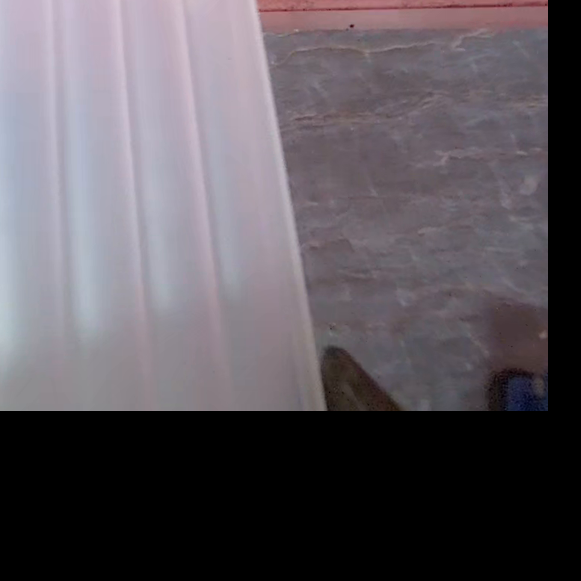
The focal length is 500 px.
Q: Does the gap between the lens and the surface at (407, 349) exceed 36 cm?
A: Nope.
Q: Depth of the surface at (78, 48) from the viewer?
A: 8.4 cm.
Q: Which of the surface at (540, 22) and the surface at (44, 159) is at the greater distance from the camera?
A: The surface at (540, 22).
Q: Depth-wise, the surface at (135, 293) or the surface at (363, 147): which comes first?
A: The surface at (135, 293).
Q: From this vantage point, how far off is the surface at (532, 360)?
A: 23.9 cm.
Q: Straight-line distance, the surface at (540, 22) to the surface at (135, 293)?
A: 28.6 cm.
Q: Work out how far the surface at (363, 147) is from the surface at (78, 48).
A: 20.2 cm.
